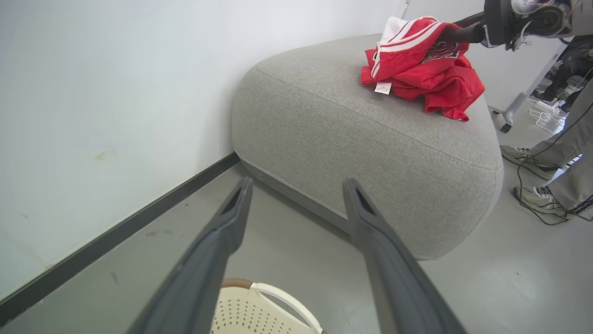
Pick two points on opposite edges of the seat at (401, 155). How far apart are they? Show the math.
Physical span ≈ 52.4 cm
Edges: (252, 68), (492, 209)
Span in pixels = sqrt((492 - 252)^2 + (209 - 68)^2) = 278 px
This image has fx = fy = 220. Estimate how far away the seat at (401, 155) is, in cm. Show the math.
Distance from the camera = focal length * physical span / span in pixels = 220 * 52.4 / 278 = 41.5 cm
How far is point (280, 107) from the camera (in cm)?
43.9
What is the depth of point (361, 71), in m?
0.48
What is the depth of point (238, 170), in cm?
67.5
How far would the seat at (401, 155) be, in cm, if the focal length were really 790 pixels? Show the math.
Distance from the camera = focal length * physical span / span in pixels = 790 * 52.4 / 278 = 148.9 cm
